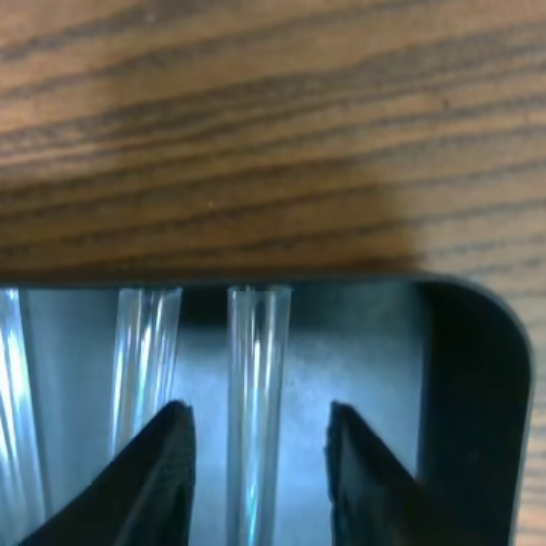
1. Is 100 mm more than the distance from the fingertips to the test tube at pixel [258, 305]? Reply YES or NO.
YES
